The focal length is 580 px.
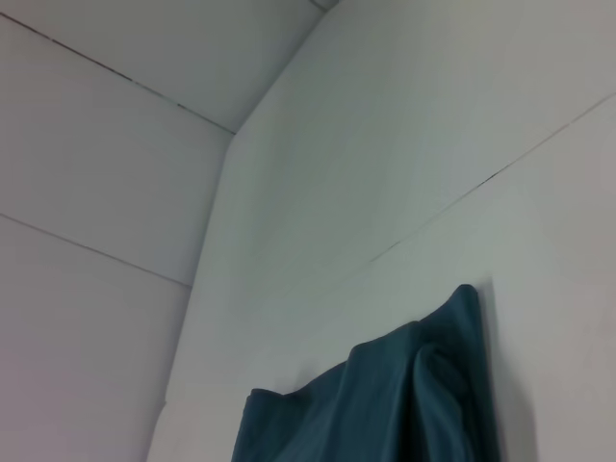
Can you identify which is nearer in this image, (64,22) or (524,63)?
(524,63)

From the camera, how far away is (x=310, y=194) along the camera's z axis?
0.73 m

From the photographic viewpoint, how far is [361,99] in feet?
2.32

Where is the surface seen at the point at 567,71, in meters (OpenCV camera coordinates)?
(0.172, -0.110, 0.400)

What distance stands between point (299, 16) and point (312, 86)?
177 millimetres

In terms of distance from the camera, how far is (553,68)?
0.41 m

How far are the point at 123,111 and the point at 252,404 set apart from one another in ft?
2.59

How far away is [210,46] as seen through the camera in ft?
3.53

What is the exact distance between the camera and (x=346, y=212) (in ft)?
2.02

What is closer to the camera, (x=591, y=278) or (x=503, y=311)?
(x=591, y=278)

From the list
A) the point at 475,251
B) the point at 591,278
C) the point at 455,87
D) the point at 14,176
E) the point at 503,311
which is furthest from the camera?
the point at 14,176

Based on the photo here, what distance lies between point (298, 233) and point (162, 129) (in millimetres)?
574

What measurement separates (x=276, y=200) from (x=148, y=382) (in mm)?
377

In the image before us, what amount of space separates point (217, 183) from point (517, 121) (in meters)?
0.83

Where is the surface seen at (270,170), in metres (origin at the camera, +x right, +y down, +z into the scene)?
(-0.068, -0.098, 0.917)

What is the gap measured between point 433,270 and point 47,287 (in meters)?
0.71

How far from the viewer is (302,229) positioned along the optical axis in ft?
2.31

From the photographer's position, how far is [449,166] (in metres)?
0.48

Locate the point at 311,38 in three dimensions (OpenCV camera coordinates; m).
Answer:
(-0.004, -0.339, 1.022)

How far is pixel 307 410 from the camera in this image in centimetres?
50.8

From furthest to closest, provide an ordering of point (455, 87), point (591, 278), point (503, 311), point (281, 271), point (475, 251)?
point (281, 271)
point (455, 87)
point (475, 251)
point (503, 311)
point (591, 278)

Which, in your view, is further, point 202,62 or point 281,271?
point 202,62

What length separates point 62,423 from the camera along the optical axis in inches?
33.84
